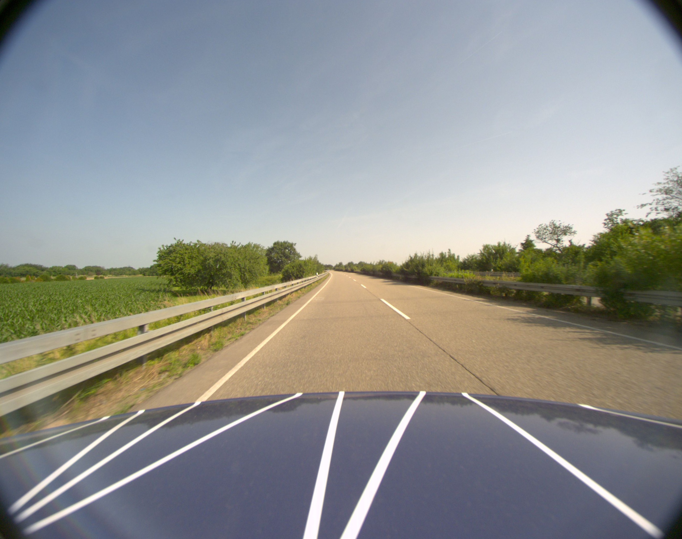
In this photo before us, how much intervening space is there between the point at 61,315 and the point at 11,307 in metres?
6.33

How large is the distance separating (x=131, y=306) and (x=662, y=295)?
29.7 m

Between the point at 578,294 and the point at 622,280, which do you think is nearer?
the point at 622,280

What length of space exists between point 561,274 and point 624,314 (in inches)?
88.5

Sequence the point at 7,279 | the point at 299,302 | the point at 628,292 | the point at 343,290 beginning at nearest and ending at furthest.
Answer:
the point at 628,292
the point at 299,302
the point at 343,290
the point at 7,279

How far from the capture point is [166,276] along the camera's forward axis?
103ft

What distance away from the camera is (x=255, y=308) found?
7855 mm

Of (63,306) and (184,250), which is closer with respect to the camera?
(63,306)

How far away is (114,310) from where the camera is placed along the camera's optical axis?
18.3 m

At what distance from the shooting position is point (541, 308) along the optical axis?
8640 millimetres

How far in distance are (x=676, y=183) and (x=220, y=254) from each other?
179 ft

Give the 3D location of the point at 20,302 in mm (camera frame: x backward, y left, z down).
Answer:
(-21522, 28888, 2687)

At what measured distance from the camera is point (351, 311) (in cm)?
945

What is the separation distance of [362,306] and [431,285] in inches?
430

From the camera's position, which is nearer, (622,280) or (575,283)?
(622,280)

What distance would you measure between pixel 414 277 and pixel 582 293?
54.1 feet

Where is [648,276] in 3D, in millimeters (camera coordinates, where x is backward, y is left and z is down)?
(-5573, -7124, 100)

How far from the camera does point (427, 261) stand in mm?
20689

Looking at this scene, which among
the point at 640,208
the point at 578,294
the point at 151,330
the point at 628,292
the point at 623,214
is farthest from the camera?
the point at 623,214

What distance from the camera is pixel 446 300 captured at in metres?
11.6

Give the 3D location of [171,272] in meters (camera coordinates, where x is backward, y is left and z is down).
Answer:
(-33.24, 23.71, 0.01)

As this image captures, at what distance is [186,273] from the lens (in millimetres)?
33516

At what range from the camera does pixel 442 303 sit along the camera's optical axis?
10.6 meters
